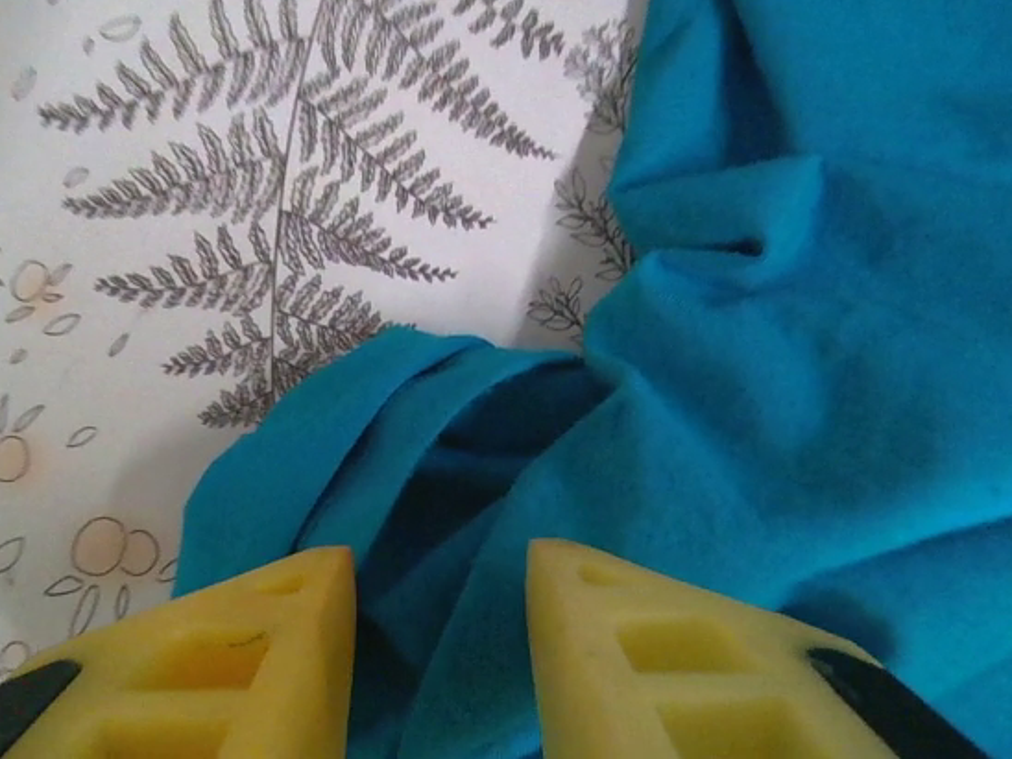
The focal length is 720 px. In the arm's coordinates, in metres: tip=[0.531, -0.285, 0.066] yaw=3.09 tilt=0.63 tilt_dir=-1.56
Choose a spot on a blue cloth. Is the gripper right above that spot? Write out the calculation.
Blue cloth: at (780, 421)
Where the gripper would land: (443, 570)
Offset right in the picture ≈ 0.047 m
Offset up in the picture ≈ 0.019 m
Picture right, in the arm's axes = (cos(yaw), sin(yaw)) = (cos(3.09), sin(3.09)) = (-0.999, 0.052)
Picture up, in the arm's axes = (-sin(yaw), cos(yaw)) = (-0.052, -0.999)
Move = offset right × picture right + offset up × picture up = 0.047 × (-0.999, 0.052) + 0.019 × (-0.052, -0.999) = (-0.048, -0.017) m
New position = tip + move = (0.531, -0.285) + (-0.048, -0.017) = (0.483, -0.302) m
Distance to move = √((-0.048)² + (-0.017)²) = 0.051 m
Lined up (within 0.02 m)? 0.051 ≥ 0.02, so no
